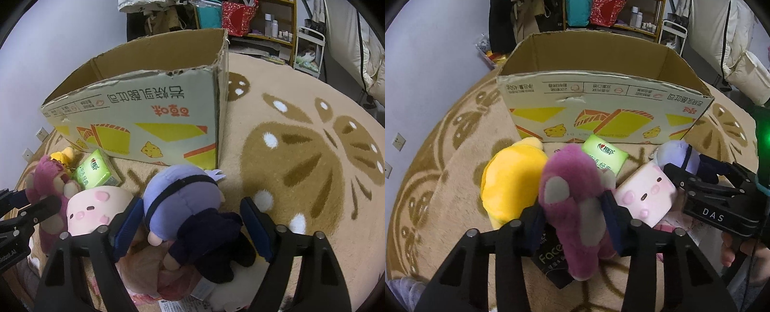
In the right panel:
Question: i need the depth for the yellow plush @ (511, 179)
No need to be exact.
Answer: 5 inches

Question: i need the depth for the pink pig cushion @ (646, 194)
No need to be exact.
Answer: 5 inches

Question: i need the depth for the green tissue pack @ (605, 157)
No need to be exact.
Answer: 7 inches

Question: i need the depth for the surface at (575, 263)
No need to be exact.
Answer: 4 inches

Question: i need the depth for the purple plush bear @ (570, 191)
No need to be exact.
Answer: 4 inches

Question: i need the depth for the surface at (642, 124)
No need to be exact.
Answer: 7 inches

